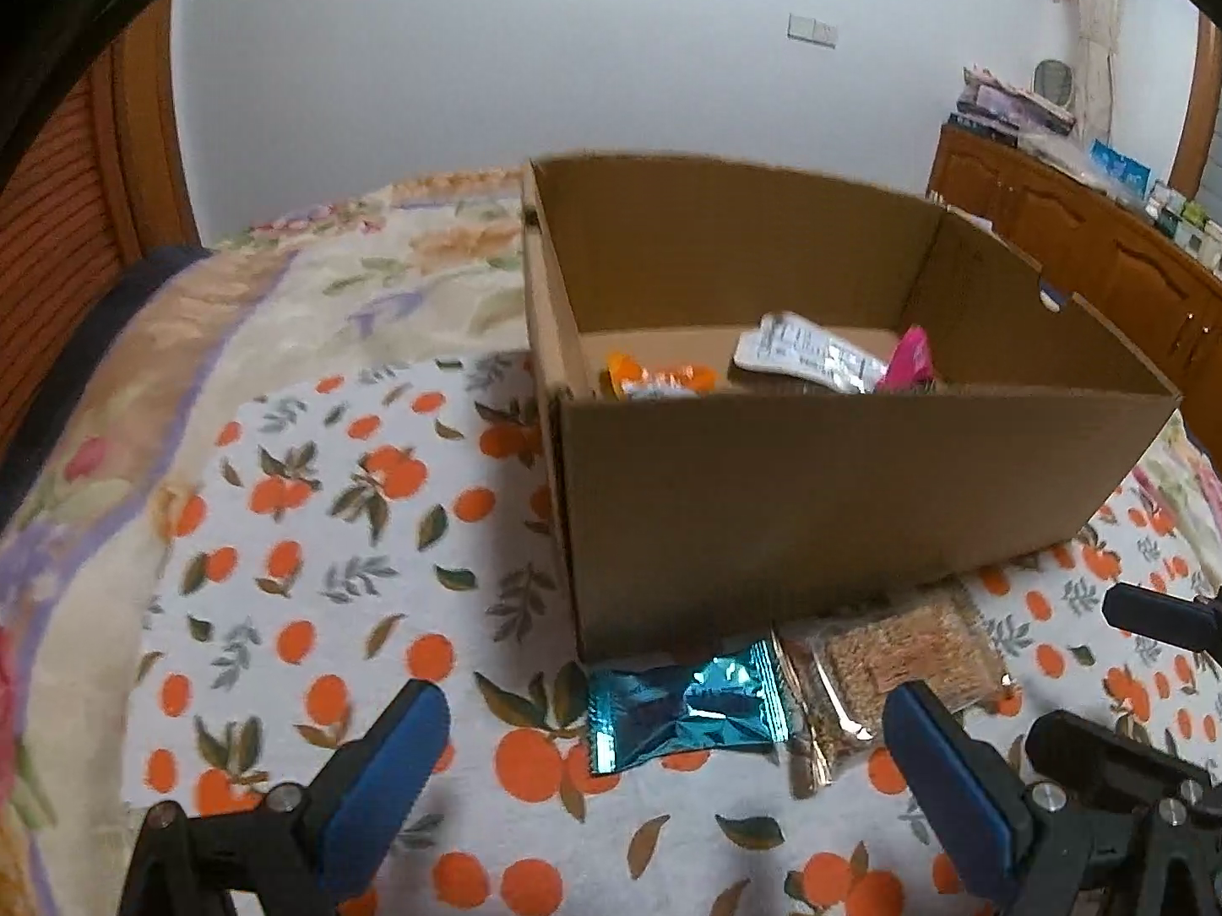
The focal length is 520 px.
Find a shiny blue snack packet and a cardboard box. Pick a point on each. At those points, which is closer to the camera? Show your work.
Shiny blue snack packet: at (727, 701), depth ≈ 17.5 cm
Cardboard box: at (732, 511), depth ≈ 13.0 cm
Comparison: 13.0 < 17.5
Closer to the camera: cardboard box
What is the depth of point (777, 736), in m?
0.169
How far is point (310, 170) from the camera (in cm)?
96.9
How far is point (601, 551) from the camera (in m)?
0.132
